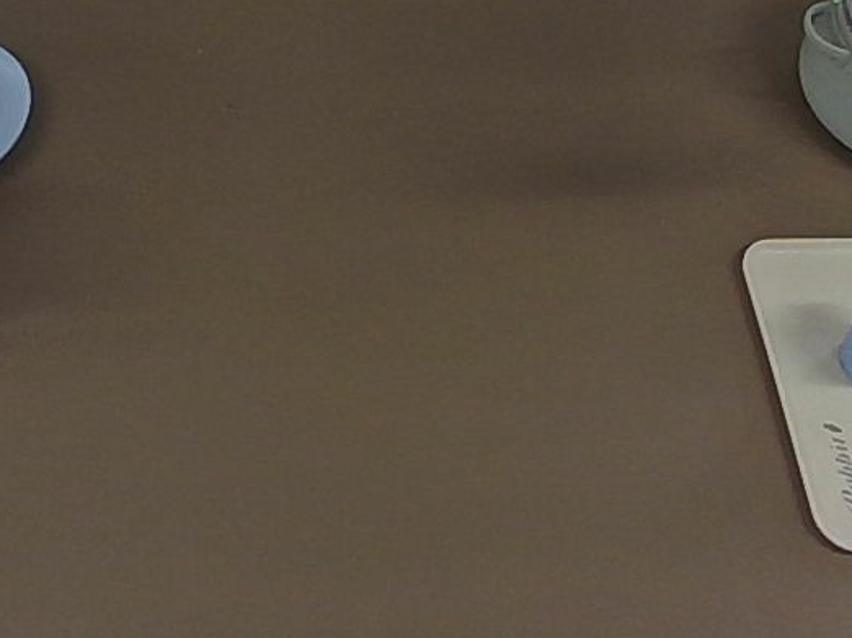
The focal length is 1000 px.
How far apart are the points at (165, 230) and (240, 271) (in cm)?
9.4
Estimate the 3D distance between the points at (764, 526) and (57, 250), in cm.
71.0
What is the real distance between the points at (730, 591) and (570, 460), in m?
0.163
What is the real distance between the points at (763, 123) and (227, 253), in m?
0.610
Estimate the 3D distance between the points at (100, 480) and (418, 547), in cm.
28.3
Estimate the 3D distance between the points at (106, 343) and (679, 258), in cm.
57.6
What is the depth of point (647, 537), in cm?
86.0
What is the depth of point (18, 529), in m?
0.852
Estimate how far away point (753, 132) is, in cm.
111.2
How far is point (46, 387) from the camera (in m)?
0.927
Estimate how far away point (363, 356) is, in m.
0.952
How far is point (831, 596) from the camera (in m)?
0.831
